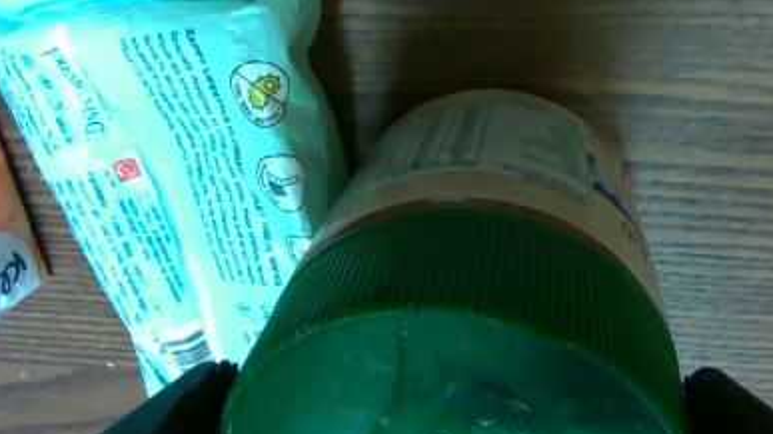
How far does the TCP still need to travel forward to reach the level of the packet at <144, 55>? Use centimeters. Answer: 5.0cm
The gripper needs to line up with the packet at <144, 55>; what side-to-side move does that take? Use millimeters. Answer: 62mm left
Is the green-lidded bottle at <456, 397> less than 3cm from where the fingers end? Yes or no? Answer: Yes
